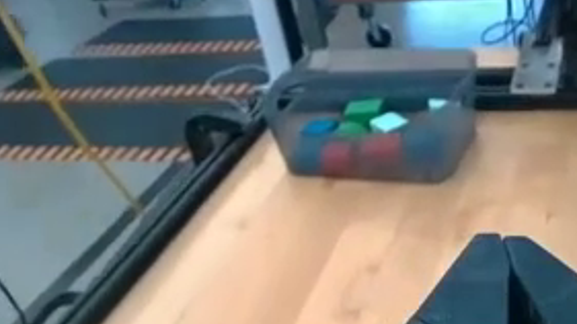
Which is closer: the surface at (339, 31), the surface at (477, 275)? The surface at (477, 275).
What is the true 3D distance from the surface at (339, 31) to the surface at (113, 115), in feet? 3.6 feet.
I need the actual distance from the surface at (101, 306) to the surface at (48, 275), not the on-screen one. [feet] 5.9 feet.
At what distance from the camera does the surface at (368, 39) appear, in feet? 10.5 feet.
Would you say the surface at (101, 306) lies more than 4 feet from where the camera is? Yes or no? No.
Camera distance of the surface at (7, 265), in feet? 7.8 feet.
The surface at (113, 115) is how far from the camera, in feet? 10.5 feet.
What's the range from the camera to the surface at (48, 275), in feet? 7.4 feet.
